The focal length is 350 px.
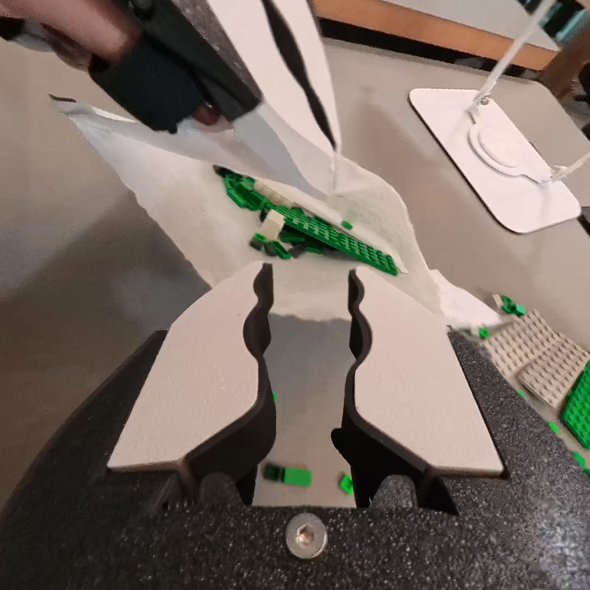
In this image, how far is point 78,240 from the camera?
222 millimetres

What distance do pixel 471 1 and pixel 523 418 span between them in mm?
686

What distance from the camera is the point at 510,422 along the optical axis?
68 mm

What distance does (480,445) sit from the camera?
0.064 meters

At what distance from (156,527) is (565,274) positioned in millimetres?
438

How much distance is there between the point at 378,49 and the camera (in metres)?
0.457

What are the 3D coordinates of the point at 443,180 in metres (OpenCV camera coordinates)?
(0.160, -0.123, 0.367)

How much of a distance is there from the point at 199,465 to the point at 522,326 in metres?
0.313

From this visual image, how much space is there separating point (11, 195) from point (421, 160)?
0.355 meters

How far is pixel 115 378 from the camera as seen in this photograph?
8.1 cm

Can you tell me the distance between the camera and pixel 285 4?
0.389 feet

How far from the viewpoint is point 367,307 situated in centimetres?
10.1

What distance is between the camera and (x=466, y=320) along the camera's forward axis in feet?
0.658

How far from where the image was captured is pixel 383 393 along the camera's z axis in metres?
0.075

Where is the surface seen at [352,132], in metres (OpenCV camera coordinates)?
(0.061, -0.167, 0.358)

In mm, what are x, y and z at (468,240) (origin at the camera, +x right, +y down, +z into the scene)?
(171, -54, 335)
